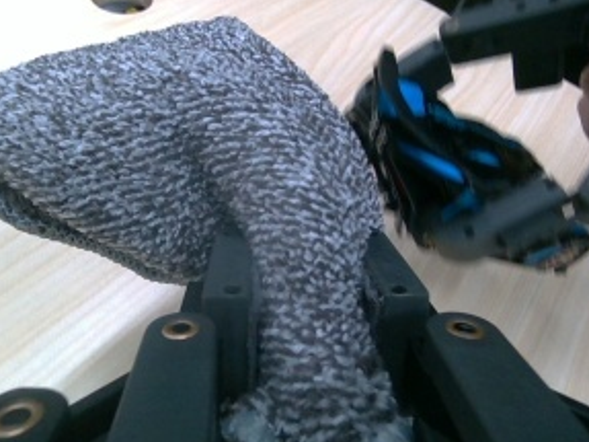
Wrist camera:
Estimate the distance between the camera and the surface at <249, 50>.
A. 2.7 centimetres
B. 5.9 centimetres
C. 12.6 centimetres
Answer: C
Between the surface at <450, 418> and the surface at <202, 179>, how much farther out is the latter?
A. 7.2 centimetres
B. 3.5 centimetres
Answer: B
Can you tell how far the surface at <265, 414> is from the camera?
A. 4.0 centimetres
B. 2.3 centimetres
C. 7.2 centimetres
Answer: C
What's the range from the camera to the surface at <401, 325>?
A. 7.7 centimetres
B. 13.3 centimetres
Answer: A
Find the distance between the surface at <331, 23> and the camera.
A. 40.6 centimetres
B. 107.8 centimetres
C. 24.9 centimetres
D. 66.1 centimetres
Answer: A
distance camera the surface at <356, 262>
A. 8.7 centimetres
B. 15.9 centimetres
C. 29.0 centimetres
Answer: A
